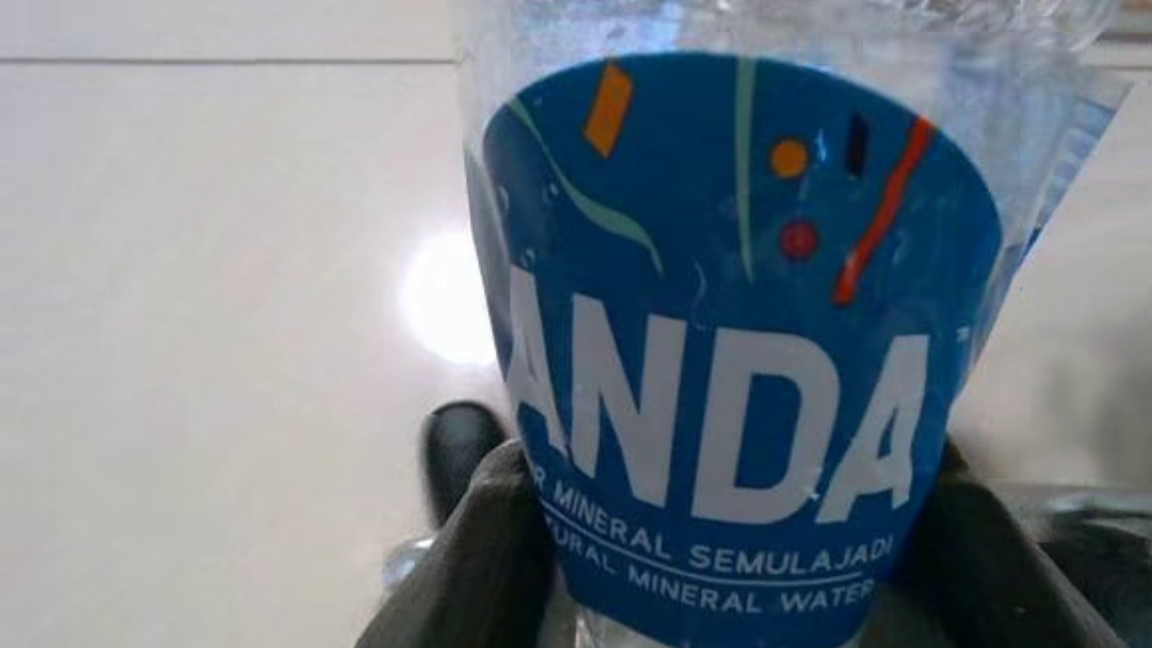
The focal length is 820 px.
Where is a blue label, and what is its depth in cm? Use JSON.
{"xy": [702, 373], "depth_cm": 5.7}
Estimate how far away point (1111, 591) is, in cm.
31.6
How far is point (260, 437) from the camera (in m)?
0.604
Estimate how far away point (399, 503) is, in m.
0.622
